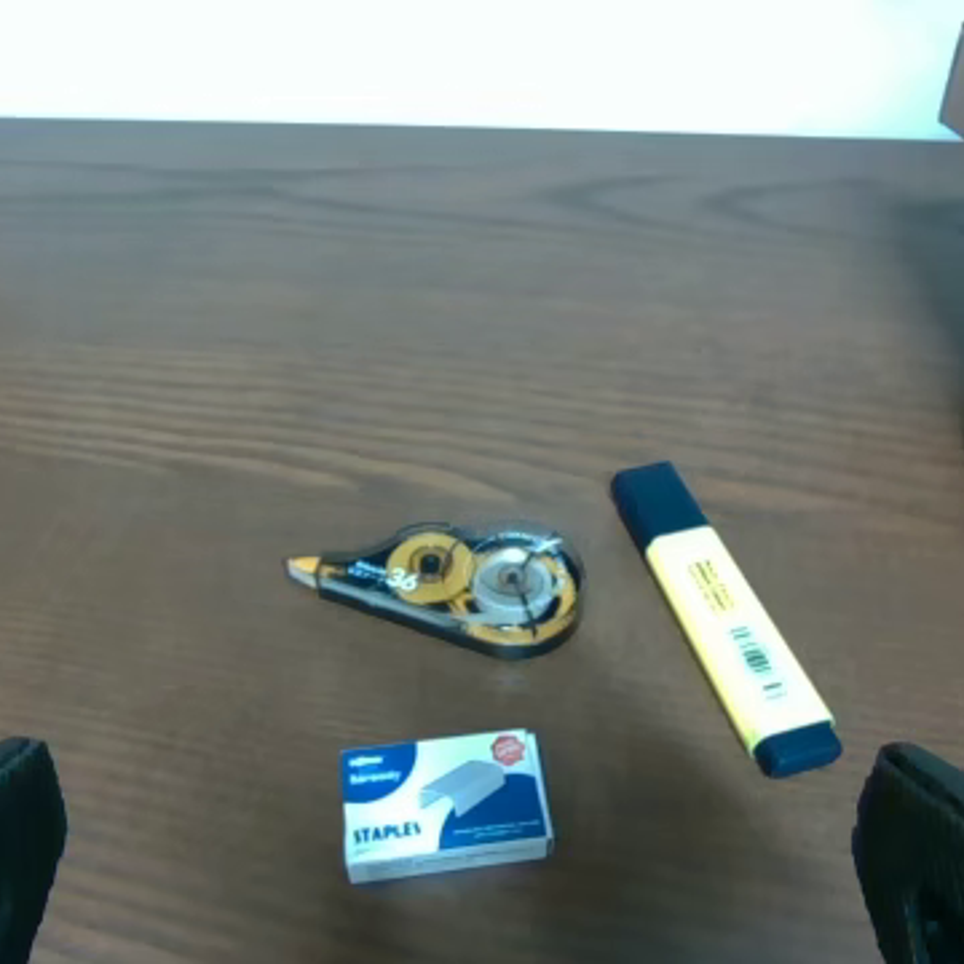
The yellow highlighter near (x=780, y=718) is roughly 25 millimeters across.
